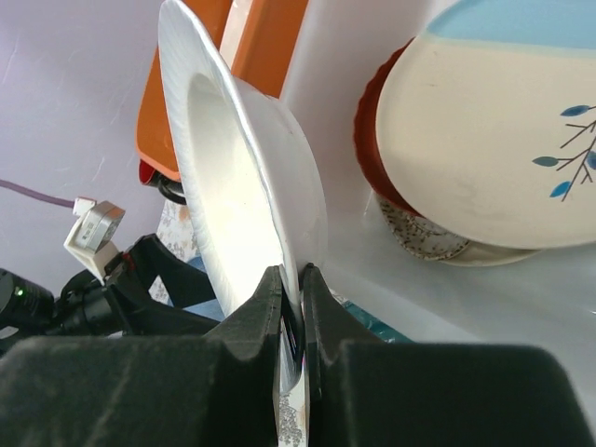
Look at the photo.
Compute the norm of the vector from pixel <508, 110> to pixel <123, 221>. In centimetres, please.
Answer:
81.7 centimeters
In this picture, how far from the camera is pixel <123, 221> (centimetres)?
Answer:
84.8 centimeters
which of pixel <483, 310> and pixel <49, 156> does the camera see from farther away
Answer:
pixel <49, 156>
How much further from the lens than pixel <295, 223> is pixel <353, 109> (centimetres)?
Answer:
23.3 centimeters
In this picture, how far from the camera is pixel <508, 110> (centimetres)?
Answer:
24.9 centimeters
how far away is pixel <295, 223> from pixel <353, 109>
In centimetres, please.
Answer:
26.7 centimeters
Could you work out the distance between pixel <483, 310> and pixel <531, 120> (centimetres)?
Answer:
14.6 centimeters
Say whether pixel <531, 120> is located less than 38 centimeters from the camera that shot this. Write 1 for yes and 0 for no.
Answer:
1
